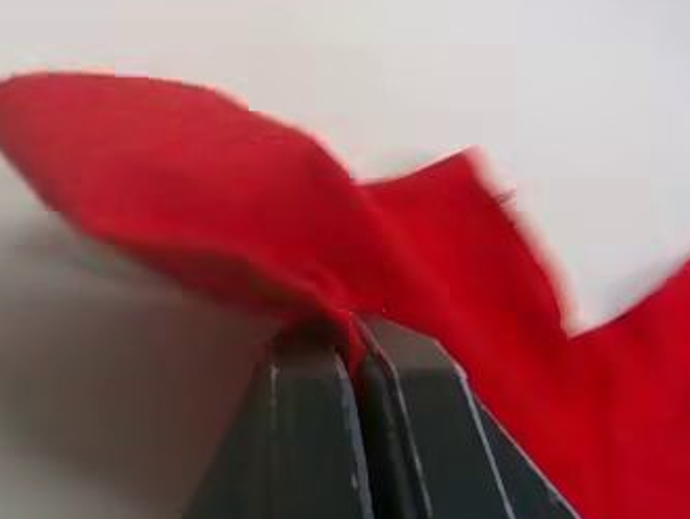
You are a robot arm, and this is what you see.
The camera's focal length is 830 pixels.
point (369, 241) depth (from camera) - 10.4 centimeters
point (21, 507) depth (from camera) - 9.5 centimeters
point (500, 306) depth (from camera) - 12.2 centimeters
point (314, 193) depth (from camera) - 10.2 centimeters
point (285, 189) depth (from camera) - 10.1 centimeters
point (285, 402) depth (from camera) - 6.7 centimeters
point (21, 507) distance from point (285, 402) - 4.7 centimeters
